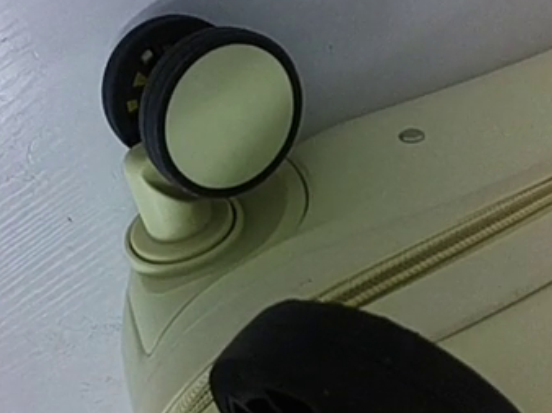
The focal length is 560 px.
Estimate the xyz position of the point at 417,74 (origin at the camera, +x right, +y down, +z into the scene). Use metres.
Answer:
(0.066, -0.062, 0.251)

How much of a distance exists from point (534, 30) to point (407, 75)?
8.4 cm

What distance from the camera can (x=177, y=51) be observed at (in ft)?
0.53

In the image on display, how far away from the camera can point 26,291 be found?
0.765ft

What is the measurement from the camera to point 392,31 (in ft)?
0.77

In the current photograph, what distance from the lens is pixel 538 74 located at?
235mm

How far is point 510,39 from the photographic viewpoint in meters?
0.26

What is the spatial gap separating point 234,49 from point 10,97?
89 millimetres

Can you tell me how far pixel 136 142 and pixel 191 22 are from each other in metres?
0.05

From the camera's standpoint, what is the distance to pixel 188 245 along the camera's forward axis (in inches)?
7.44

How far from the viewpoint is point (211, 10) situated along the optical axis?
0.20 meters

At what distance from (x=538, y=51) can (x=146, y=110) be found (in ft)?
0.71

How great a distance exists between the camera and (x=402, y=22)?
23.3cm

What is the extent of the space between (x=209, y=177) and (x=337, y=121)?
0.10 meters

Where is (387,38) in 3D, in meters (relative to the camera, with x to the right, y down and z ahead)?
(0.049, -0.074, 0.235)

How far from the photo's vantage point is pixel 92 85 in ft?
0.65

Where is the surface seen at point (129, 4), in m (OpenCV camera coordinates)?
(-0.053, -0.072, 0.187)

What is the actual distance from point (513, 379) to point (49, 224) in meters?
0.19
